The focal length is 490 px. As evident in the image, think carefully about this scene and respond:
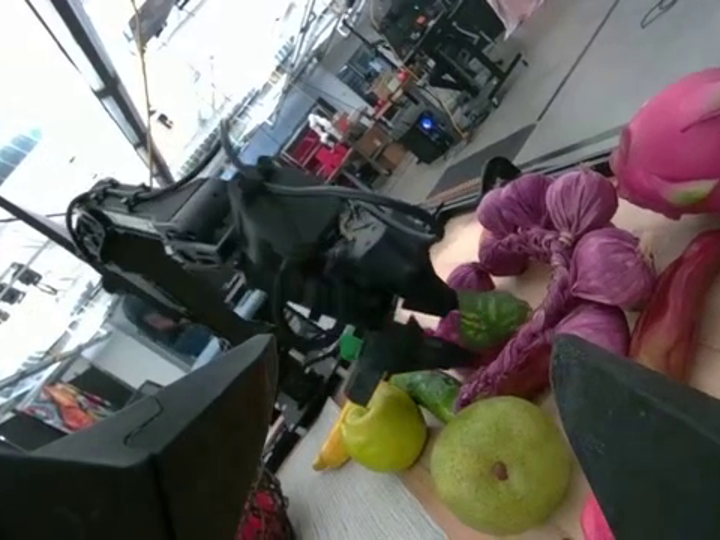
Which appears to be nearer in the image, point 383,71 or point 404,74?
point 404,74

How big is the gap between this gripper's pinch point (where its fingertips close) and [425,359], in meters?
0.28

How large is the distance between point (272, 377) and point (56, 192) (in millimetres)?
3881

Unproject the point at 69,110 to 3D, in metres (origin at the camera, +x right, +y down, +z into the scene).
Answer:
(-1.889, -1.040, 3.195)

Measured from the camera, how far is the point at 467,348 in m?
0.39

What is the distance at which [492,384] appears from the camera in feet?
1.09

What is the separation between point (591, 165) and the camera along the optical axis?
19.03 inches

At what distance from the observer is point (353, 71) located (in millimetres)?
4186

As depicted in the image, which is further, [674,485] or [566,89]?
[566,89]

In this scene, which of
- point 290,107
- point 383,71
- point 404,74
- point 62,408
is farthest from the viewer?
point 290,107

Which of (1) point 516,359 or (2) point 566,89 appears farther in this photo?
(2) point 566,89

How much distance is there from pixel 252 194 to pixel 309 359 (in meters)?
0.49

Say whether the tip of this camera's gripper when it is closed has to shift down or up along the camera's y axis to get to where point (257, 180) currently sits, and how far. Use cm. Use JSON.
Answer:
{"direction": "up", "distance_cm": 7.8}

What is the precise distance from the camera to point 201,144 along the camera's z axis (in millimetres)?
3988

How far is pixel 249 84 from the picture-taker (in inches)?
160.75

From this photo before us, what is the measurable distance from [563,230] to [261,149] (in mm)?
4229

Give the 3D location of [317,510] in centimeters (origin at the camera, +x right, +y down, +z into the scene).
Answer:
(-4.6, 25.7, 52.2)

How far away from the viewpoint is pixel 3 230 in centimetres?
332.0

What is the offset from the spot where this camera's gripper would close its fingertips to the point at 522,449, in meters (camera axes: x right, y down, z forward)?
(0.077, 0.080, 0.158)

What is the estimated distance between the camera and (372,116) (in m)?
4.08

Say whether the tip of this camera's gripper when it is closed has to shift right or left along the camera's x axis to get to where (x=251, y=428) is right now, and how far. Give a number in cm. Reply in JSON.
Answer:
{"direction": "left", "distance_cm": 3.3}

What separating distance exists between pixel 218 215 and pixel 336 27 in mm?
4232

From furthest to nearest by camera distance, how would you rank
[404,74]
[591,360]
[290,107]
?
[290,107], [404,74], [591,360]

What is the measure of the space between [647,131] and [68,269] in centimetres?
413.9

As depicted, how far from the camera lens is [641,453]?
7.4cm

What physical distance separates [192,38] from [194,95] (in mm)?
410

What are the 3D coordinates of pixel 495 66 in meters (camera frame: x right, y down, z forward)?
(0.925, -1.385, 3.306)
